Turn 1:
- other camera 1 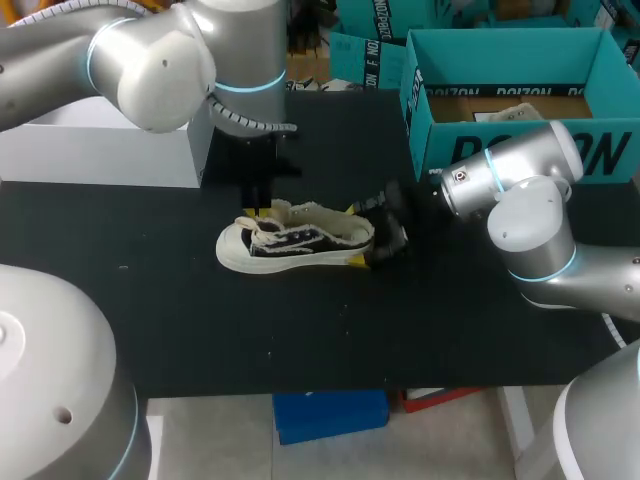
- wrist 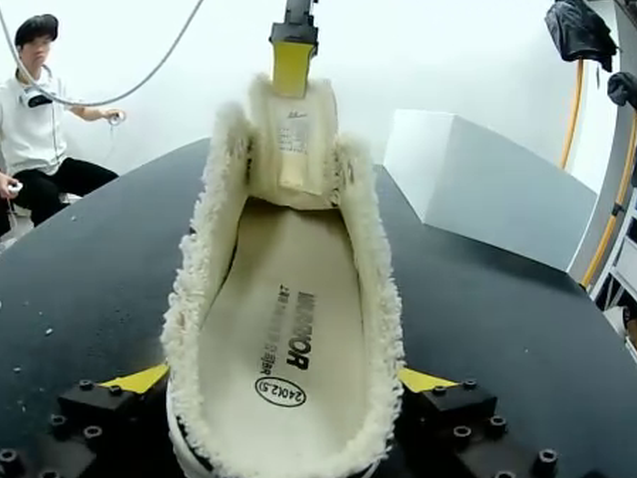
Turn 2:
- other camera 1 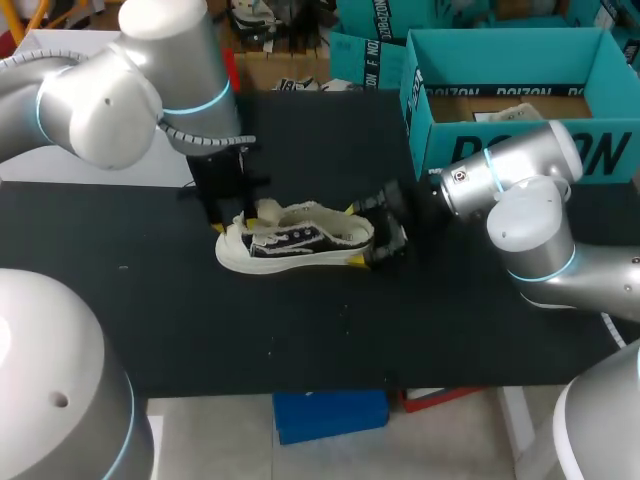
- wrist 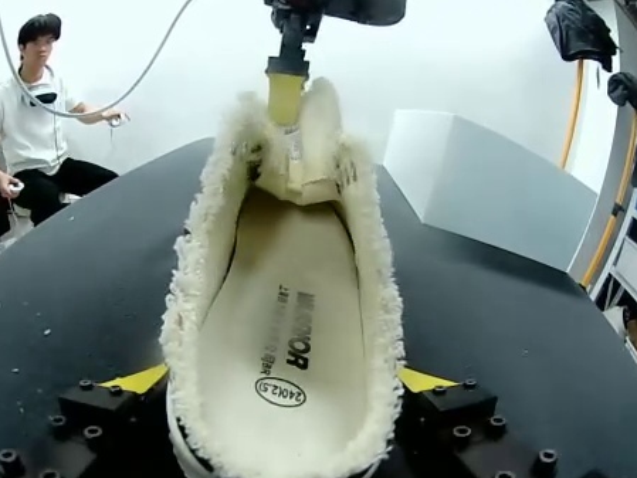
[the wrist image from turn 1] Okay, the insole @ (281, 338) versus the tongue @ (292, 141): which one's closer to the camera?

The insole

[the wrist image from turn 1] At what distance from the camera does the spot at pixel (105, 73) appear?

112.2 centimeters

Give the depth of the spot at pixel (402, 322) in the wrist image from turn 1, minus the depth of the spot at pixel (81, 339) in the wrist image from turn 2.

7.2 centimeters

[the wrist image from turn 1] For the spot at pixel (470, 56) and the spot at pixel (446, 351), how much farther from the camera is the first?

95.3 centimeters

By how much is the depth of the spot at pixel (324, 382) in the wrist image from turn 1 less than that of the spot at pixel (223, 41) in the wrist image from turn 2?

108.1 centimeters

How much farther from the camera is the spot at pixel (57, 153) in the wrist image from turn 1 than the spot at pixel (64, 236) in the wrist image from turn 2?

72.8 centimeters

